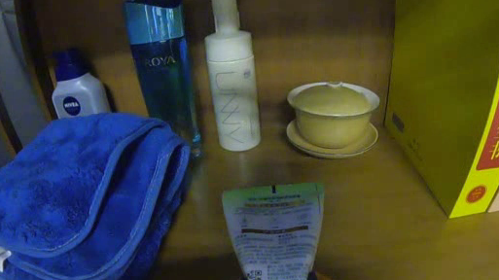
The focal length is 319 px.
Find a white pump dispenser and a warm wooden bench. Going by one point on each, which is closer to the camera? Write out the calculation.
White pump dispenser: at (232, 77), depth ≈ 28.3 cm
Warm wooden bench: at (475, 270), depth ≈ 18.2 cm
Comparison: 18.2 < 28.3
Closer to the camera: warm wooden bench
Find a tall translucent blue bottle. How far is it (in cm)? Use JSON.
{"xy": [161, 68], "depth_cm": 26.0}
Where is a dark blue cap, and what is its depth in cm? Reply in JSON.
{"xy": [68, 65], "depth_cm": 27.5}
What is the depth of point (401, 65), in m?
0.29
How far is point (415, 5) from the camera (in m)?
0.23
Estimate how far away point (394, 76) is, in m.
0.31
